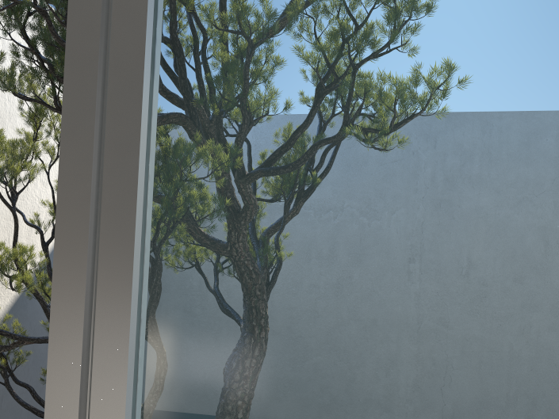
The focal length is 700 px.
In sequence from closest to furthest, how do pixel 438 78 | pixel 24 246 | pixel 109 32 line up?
pixel 438 78, pixel 109 32, pixel 24 246

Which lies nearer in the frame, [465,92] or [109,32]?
[465,92]

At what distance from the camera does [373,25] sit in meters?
0.34

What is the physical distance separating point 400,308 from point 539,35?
132mm

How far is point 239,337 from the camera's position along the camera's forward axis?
33cm

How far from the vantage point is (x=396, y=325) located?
31cm

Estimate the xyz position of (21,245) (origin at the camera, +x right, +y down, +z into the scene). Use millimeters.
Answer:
(-1096, 152, 2910)

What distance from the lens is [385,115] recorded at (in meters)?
0.33

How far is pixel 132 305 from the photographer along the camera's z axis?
1.07 ft

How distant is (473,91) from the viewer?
0.32 meters

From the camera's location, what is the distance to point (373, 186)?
0.33m

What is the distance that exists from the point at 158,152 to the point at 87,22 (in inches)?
2.8

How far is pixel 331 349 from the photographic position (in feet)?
1.04

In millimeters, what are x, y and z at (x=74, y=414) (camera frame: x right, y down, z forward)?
(-98, 98, 323)

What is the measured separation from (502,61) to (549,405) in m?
0.15

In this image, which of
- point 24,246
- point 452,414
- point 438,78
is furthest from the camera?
point 24,246

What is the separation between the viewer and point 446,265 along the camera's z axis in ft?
1.03

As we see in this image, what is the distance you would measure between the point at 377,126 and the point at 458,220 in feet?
0.18

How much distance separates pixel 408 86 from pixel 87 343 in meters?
0.19

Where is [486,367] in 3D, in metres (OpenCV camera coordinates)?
(0.09, 0.07, 0.31)

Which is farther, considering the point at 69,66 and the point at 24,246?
the point at 24,246

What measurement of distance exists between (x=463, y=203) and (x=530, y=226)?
0.03 metres

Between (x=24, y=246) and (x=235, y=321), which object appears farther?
(x=24, y=246)
